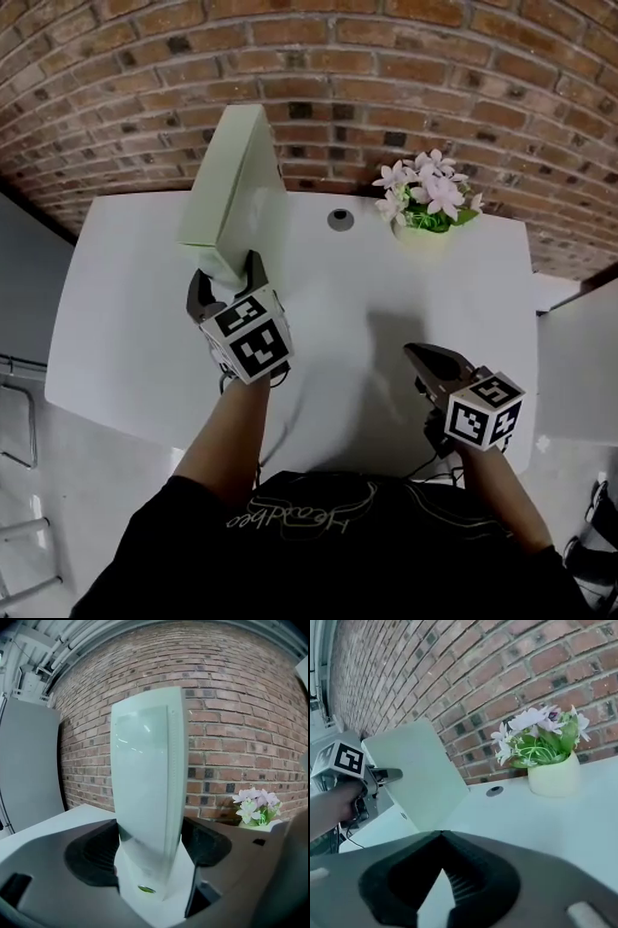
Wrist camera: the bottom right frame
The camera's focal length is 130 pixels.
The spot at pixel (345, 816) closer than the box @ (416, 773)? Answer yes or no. Yes.
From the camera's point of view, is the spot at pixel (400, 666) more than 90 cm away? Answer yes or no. No.
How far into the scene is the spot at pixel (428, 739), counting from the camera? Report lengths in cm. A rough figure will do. 41 cm.
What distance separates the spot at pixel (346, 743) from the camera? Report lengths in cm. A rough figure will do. 18 cm.
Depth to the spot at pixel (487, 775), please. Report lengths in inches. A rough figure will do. 21 in.
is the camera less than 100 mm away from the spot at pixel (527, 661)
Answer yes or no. No.
